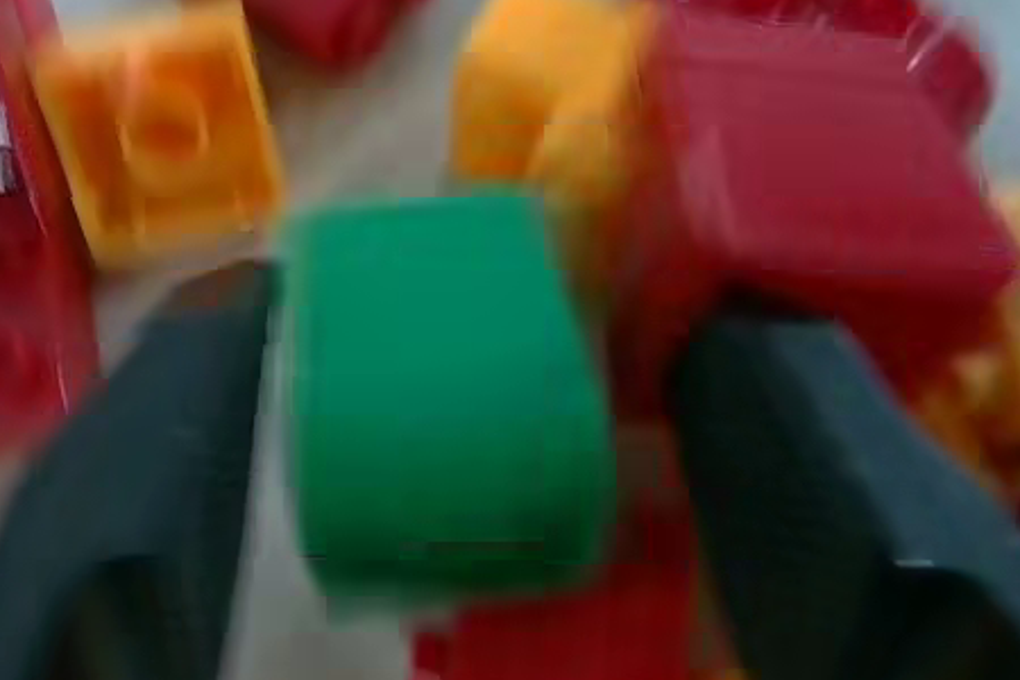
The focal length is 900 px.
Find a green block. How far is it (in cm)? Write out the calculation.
Position in the image: (452, 449)
Edges: (290, 414), (599, 385)
Size in the image = √((599 − 290)² + (414 − 385)²) = 310 px
Physical size ≈ 2.9 cm
Distance = focal length × physical size ÷ size in the image = 900 × 2.9 ÷ 310 = 8.4 cm
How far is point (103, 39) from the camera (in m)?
0.125
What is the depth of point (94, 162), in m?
0.128
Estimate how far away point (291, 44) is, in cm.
15.0
